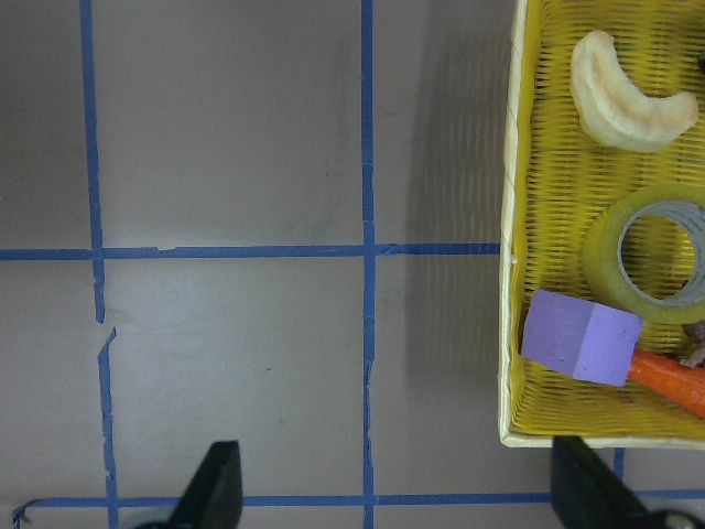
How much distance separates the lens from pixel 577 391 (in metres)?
0.46

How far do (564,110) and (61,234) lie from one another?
45.7 centimetres

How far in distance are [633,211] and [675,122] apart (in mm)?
84

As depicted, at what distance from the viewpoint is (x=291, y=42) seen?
0.44m

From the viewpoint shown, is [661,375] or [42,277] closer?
[661,375]

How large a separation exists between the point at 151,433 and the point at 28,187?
0.25 meters

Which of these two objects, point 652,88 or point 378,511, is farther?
point 378,511

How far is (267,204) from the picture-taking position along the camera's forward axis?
1.492ft

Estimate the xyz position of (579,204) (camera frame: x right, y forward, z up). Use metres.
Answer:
(0.199, 0.451, 0.055)

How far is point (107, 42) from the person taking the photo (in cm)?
43.9

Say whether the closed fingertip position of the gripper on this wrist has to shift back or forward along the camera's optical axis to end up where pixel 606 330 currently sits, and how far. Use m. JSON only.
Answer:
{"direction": "forward", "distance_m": 0.226}

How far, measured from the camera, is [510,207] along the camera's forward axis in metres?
0.38

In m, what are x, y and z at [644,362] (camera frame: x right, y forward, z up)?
(0.249, 0.437, -0.082)

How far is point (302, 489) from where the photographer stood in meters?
0.48

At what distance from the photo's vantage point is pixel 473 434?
479 millimetres

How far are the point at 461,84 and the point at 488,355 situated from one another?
0.24m

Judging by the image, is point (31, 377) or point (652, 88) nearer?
point (652, 88)

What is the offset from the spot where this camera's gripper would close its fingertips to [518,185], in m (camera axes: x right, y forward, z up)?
(0.116, 0.239, 0.121)

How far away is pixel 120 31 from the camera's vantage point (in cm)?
43.8

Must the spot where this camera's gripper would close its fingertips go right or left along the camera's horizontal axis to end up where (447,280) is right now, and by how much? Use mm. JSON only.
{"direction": "right", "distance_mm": 73}

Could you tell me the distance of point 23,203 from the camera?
454 mm

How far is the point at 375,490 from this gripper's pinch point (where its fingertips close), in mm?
359

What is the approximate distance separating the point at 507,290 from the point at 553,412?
0.407 ft

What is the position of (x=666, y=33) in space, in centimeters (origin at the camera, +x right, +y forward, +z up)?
(26.7, 43.4, 19.9)

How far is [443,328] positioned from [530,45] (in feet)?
0.81
